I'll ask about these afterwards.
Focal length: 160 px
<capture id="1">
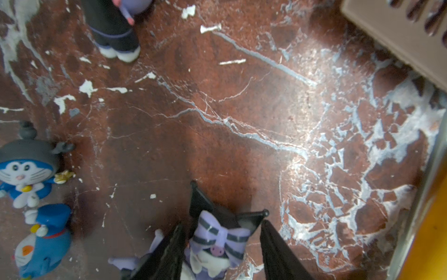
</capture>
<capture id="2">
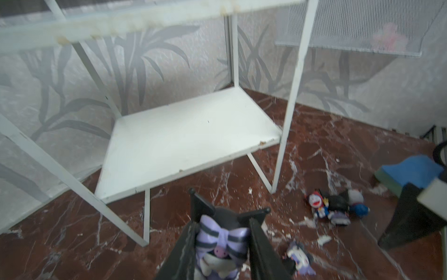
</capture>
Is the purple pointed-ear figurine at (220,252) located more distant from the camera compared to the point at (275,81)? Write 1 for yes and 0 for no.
0
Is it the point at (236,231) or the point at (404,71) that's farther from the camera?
The point at (404,71).
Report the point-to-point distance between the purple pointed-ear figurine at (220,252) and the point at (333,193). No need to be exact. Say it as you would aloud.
Thirty-seven centimetres.
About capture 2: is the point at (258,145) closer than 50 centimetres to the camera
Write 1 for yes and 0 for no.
1
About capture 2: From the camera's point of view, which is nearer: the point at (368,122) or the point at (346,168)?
The point at (346,168).
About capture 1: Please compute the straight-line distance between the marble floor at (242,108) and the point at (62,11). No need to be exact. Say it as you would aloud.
Twelve centimetres.
